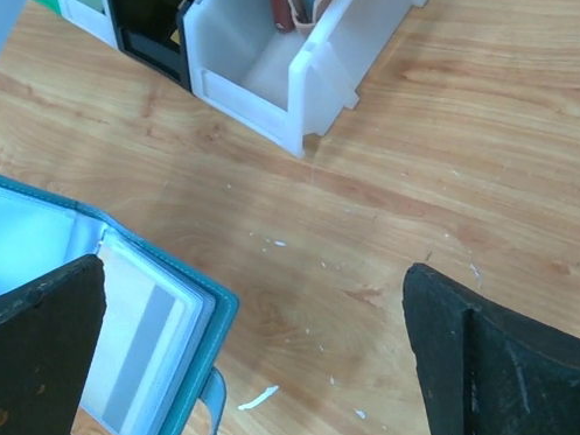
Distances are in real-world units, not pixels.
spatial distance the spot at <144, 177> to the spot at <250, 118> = 13.8 cm
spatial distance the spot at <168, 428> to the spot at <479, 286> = 18.7 cm
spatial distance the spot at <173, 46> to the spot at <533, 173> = 33.2 cm
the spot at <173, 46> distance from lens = 46.4 cm
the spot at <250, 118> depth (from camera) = 36.2 cm
